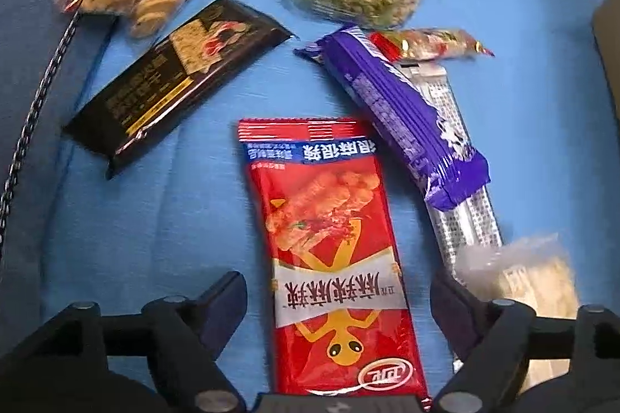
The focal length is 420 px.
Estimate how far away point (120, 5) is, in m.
0.17
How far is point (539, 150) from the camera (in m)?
0.22
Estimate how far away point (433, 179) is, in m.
0.17
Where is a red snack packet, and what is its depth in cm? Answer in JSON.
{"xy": [344, 330], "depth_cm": 15.4}
